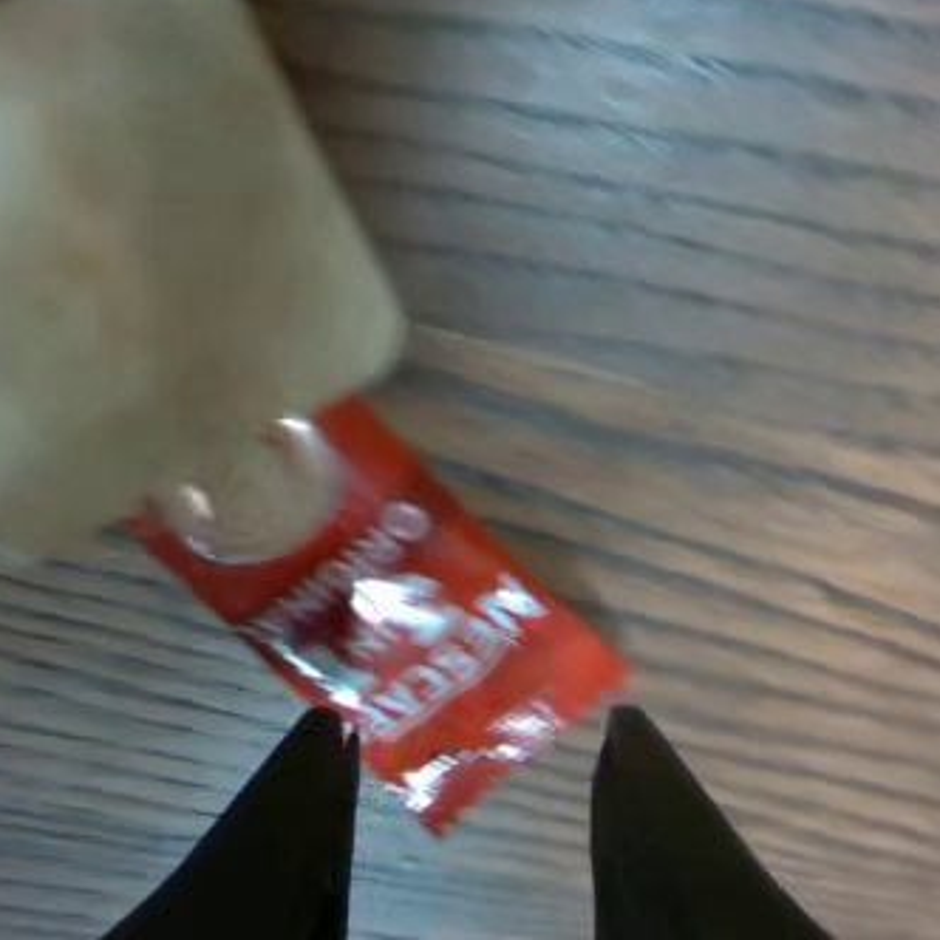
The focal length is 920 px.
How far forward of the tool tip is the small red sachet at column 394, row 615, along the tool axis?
0.6 inches
